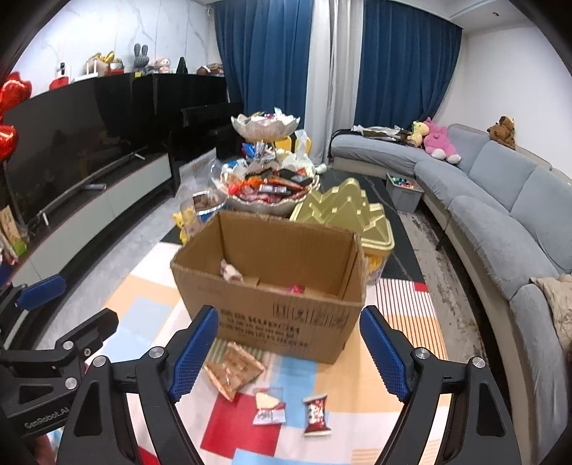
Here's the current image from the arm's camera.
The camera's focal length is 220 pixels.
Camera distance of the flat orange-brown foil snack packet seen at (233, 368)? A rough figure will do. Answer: 26 cm
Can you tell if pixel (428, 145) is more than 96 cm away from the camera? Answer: yes
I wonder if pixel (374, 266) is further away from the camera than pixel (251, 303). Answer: yes
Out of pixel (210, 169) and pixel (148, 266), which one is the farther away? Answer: pixel (210, 169)
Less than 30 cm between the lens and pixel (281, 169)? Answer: no
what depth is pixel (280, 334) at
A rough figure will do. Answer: 27 cm
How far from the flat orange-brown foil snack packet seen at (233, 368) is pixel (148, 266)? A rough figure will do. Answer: 35 cm
